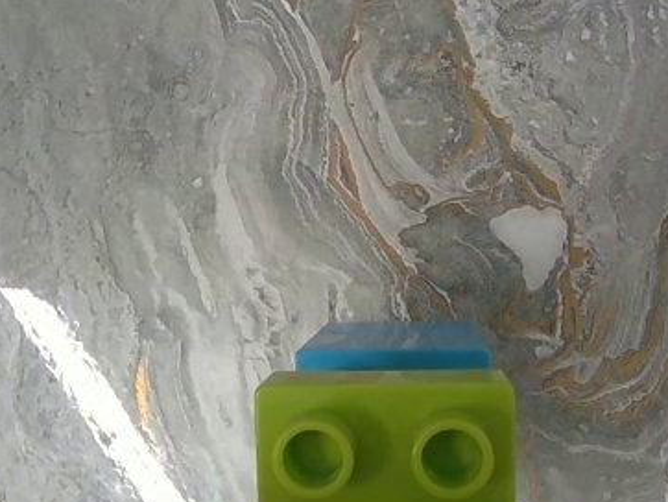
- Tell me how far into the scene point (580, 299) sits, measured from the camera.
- Roughly 18.4 cm from the viewpoint.
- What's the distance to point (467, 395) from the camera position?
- Around 8.4 cm.
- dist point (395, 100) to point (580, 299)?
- Roughly 7.1 cm.
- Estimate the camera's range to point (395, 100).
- Approximately 18.9 cm.
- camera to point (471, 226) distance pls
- The camera is 18.8 cm from point (471, 226).
